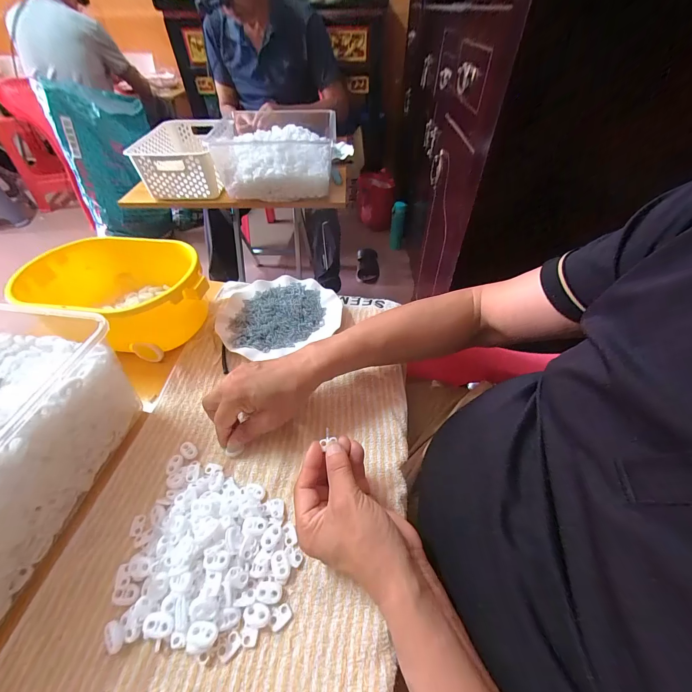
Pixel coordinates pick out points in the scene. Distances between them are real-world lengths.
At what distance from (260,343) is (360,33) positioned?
1.66 metres

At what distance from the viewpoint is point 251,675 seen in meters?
0.24

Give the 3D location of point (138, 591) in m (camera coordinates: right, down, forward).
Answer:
(-0.181, 0.213, 0.270)

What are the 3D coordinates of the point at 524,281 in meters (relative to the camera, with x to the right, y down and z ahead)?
(0.206, -0.075, 0.358)

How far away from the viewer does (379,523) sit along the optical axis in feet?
0.79

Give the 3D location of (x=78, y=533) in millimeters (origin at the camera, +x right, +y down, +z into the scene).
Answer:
(-259, 182, 301)

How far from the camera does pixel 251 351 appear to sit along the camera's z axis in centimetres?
43.8

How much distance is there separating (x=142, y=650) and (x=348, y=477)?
8.36 inches

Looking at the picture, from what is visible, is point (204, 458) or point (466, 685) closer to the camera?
point (466, 685)

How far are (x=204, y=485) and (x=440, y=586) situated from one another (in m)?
0.24

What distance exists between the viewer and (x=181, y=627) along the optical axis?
24.7 cm

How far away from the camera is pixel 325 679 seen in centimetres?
23.8

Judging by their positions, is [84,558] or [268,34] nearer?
[84,558]

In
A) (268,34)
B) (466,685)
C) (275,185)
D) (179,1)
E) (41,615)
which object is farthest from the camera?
(179,1)

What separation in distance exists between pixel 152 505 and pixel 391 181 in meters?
1.74

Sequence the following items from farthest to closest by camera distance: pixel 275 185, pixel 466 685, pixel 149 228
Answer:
1. pixel 149 228
2. pixel 275 185
3. pixel 466 685

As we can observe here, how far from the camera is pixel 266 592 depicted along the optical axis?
26.7 centimetres

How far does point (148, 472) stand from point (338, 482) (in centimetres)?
22.8

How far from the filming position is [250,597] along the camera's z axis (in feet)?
0.87

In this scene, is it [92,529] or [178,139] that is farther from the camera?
[178,139]

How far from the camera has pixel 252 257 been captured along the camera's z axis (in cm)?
144.3

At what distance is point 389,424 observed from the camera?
1.230 ft

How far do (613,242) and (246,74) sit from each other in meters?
1.45
